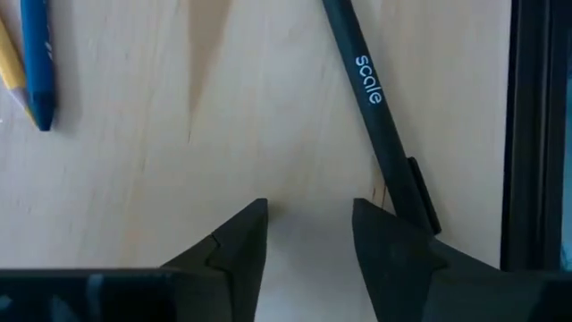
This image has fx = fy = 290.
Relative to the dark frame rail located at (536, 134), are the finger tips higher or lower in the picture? Lower.
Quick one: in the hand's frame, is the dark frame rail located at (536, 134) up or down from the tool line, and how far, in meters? 0.030 m up.
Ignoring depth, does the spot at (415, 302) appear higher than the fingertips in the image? No.
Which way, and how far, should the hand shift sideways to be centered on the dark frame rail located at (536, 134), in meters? 0.080 m to the right.
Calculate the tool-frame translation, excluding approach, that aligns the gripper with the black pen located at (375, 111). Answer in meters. 0.021 m to the right / 0.038 m up.
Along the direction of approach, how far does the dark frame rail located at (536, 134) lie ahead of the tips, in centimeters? 0.5 cm.
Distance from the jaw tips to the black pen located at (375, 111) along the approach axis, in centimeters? 0.5 cm.
